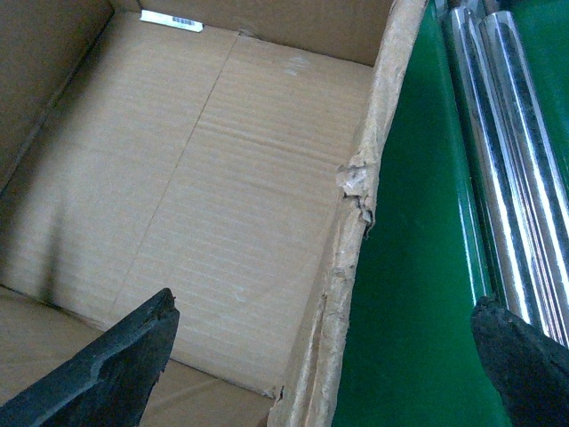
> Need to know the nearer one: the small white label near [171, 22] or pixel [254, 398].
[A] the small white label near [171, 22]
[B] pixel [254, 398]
B
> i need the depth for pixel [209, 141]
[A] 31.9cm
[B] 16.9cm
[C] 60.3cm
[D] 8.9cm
A
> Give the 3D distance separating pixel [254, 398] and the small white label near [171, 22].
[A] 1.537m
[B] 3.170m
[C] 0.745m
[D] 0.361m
D
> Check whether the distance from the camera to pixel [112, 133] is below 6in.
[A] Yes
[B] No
B
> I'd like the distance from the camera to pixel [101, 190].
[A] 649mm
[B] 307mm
B
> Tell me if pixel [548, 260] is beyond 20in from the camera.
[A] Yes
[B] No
B
